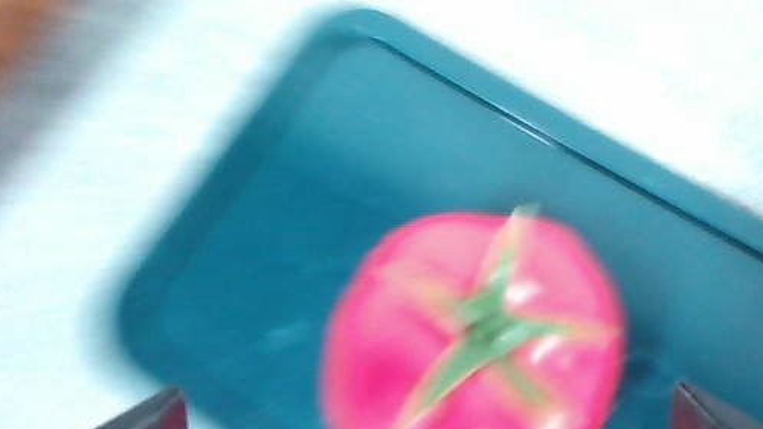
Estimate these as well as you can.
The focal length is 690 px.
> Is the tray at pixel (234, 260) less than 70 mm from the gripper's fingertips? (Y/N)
N
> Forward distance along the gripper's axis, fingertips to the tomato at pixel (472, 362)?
0.041 m
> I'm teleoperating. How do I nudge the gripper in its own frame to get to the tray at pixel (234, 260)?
0.072 m to the left; 0.025 m down; 0.128 m forward
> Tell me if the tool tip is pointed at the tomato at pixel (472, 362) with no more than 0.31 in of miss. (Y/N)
N
